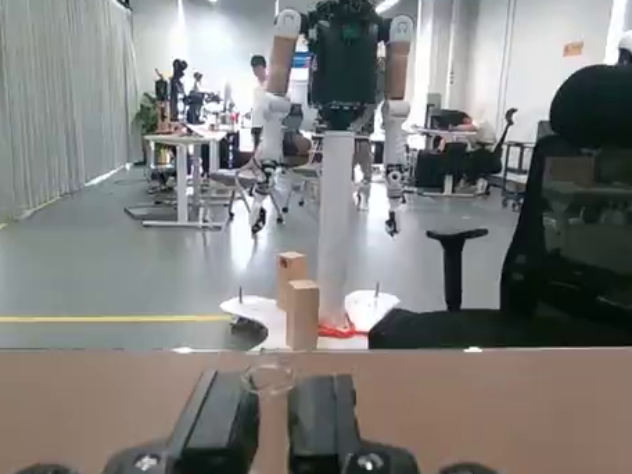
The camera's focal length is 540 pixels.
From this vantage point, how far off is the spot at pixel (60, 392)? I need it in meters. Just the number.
0.45
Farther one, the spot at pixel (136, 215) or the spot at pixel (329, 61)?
spot at pixel (136, 215)
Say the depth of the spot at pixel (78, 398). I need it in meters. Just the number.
0.45
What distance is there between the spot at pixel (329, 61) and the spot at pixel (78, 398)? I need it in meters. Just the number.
1.65
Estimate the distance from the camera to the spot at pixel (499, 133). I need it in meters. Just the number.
6.86
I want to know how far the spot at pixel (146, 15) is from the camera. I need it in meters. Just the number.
6.61
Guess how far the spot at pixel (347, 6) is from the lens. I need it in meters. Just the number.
1.88
